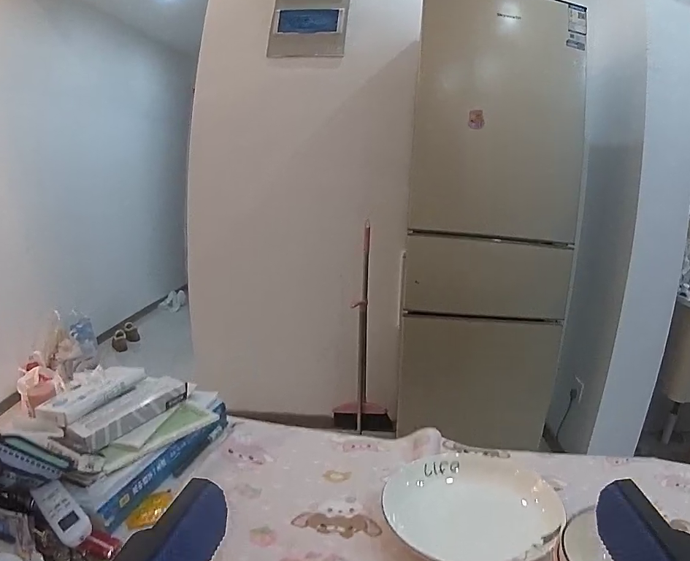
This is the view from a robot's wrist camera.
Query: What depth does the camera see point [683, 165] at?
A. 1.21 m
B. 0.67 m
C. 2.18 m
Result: A
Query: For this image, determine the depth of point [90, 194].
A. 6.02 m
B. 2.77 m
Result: B
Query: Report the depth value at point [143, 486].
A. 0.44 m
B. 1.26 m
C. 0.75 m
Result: A
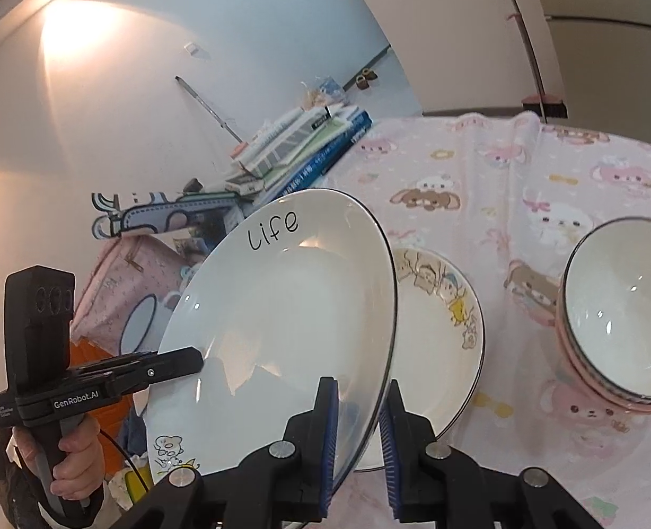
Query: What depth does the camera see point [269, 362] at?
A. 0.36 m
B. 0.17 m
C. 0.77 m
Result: B
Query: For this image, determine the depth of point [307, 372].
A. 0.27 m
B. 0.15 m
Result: B
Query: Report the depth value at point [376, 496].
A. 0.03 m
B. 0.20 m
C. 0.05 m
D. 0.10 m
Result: B
